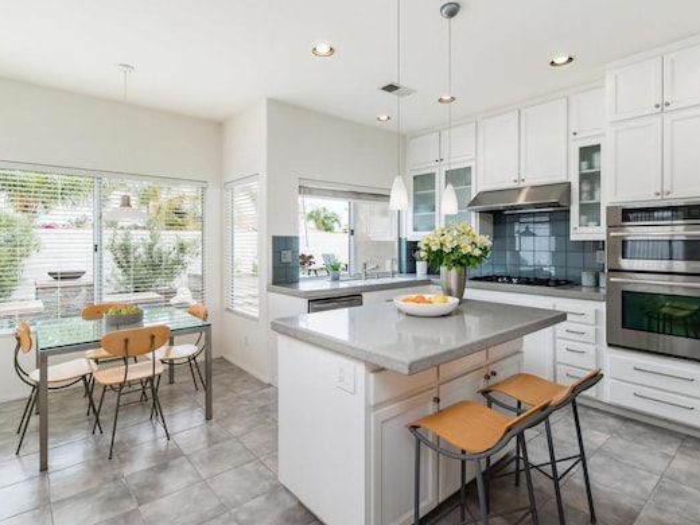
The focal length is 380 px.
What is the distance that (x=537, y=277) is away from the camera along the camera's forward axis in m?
4.10

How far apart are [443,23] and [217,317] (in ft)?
12.2

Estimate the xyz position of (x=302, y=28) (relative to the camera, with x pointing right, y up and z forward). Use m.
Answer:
(-0.31, 1.53, 2.53)

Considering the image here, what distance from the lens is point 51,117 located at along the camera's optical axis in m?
3.53

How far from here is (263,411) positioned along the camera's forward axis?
10.4 ft

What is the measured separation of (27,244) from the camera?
3.46 m

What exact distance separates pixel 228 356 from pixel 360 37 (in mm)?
3591

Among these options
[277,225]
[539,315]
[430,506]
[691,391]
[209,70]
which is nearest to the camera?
[430,506]

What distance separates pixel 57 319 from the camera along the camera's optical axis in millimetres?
3230

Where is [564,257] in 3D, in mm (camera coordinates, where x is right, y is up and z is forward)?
(2189, 48, 3892)

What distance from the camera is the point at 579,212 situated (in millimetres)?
3472

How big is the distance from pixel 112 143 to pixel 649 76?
184 inches

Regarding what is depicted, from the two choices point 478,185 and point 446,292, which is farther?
point 478,185

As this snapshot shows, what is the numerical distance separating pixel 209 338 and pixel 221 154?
245cm

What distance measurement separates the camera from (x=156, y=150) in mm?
4108

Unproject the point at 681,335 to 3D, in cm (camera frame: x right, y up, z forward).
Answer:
(231, -51, 265)

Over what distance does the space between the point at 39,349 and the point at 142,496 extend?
109 centimetres

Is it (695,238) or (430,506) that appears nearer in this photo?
(430,506)

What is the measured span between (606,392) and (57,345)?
12.9 feet

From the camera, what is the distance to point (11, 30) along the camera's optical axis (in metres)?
2.57

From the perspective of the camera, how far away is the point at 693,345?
260cm

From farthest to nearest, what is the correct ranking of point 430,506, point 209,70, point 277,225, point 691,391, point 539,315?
1. point 277,225
2. point 209,70
3. point 691,391
4. point 539,315
5. point 430,506

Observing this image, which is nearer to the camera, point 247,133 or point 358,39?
point 358,39
